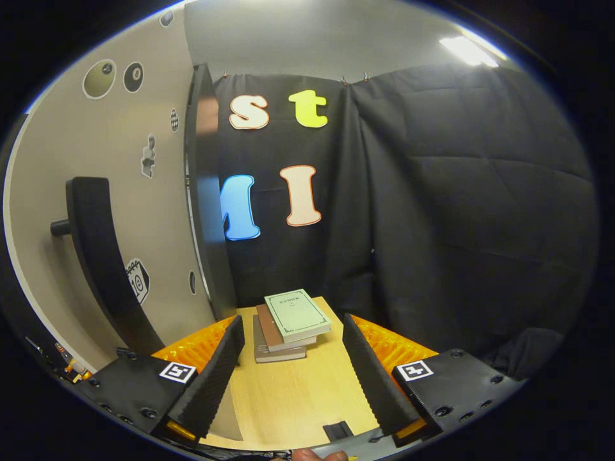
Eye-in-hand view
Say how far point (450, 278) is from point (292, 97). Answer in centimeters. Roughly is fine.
115 cm.
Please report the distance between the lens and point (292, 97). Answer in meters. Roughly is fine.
0.83 m.
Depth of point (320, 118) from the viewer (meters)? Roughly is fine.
0.89 m.
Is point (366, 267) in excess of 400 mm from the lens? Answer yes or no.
Yes.
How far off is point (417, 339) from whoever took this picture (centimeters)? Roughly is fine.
69 cm.
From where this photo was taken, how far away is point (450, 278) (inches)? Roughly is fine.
24 in.
